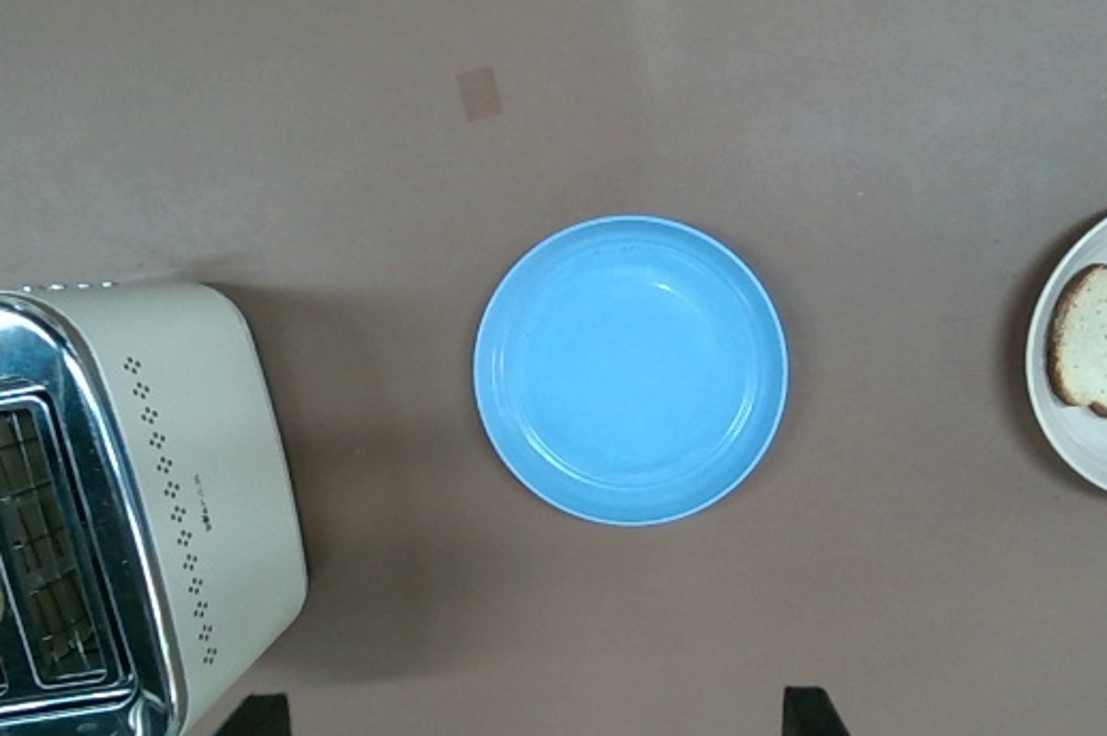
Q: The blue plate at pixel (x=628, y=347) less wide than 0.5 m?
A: yes
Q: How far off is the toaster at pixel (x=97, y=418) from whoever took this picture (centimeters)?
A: 38.7
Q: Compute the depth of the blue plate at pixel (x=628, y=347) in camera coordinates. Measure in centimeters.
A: 54.0
